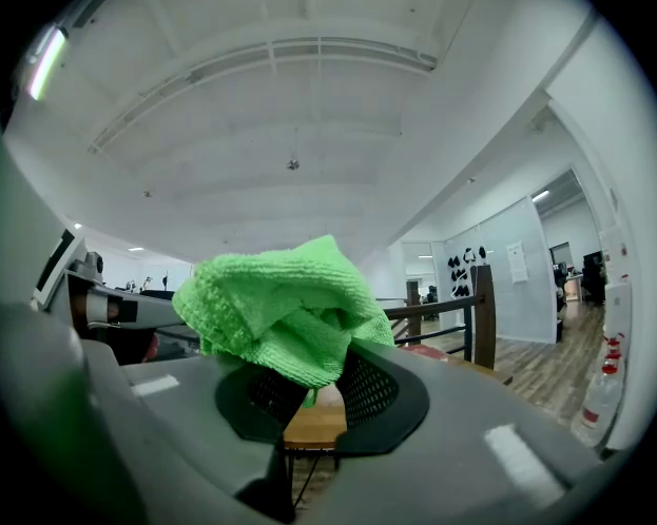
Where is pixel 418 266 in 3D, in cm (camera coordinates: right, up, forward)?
(236.3, -10.2, 387.4)

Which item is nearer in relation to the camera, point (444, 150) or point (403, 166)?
point (444, 150)

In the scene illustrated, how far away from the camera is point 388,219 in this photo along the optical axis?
2.939 metres

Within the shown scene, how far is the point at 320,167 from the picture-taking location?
9.270 ft

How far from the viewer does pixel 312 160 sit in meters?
2.649

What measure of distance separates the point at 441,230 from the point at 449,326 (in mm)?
2501

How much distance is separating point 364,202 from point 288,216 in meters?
2.190

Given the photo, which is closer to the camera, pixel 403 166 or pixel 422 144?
pixel 422 144

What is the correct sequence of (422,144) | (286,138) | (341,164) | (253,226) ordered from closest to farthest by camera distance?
1. (422,144)
2. (286,138)
3. (341,164)
4. (253,226)

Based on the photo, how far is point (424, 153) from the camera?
1.579m

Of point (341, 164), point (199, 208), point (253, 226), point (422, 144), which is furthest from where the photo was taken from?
point (253, 226)

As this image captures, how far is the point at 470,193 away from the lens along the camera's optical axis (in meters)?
2.541

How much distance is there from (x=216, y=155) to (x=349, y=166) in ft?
8.191

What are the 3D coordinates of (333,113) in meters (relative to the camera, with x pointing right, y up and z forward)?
(0.072, 2.108, 1.747)

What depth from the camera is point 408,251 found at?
3897mm

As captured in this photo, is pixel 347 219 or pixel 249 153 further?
pixel 347 219

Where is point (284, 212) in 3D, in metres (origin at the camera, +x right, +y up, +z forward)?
(-1.236, 1.396, 4.234)

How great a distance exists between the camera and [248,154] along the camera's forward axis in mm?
2309

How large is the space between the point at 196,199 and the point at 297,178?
103.82 inches

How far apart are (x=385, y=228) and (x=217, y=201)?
4.032 metres

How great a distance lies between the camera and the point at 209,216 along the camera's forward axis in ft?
12.426

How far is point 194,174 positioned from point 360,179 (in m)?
3.525

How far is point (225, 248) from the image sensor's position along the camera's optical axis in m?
5.131
